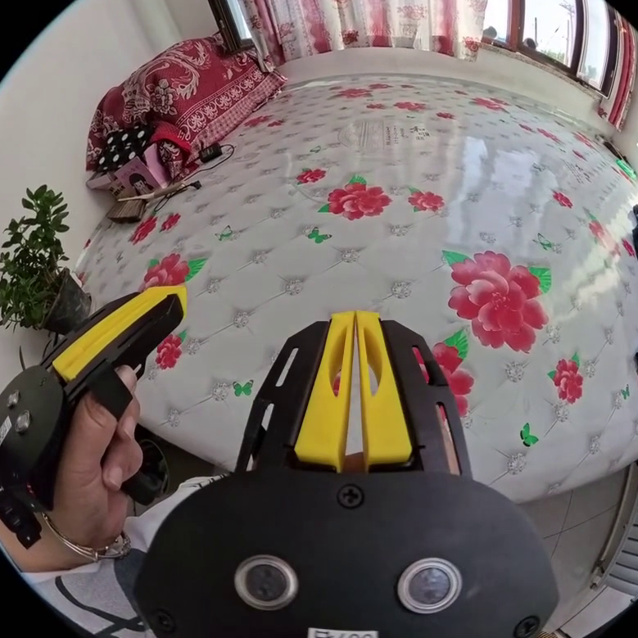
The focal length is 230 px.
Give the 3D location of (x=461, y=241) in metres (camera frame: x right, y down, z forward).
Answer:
(0.306, -0.171, 0.419)

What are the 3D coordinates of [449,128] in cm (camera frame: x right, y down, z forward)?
(50.8, -77.8, 63.9)

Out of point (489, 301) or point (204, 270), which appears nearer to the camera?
point (489, 301)

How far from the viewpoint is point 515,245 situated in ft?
1.264

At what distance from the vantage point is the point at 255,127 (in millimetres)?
948

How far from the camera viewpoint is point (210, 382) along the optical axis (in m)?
0.412

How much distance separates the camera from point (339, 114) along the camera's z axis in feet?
2.724

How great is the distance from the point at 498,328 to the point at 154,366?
72.6cm

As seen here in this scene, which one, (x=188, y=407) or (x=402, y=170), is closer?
(x=188, y=407)

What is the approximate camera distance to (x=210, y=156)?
844 millimetres

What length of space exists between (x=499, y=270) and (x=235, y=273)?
583 millimetres

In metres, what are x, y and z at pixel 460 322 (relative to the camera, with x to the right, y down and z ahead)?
(0.248, 0.006, 0.353)

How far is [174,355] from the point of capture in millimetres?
458

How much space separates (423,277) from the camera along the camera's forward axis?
406mm

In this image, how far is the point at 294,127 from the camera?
0.838 m

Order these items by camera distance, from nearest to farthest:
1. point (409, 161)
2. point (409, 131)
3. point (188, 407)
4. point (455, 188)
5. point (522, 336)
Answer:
point (522, 336)
point (188, 407)
point (455, 188)
point (409, 161)
point (409, 131)

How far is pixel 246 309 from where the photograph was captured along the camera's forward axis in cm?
46.3

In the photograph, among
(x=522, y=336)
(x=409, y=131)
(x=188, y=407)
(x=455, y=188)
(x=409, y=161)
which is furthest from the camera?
(x=409, y=131)

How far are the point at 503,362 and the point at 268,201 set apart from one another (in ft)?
2.249

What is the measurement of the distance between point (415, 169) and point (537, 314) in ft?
1.667

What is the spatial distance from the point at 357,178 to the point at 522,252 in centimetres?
47.1

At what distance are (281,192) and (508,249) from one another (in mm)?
616

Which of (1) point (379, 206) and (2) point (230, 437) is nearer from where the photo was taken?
(2) point (230, 437)
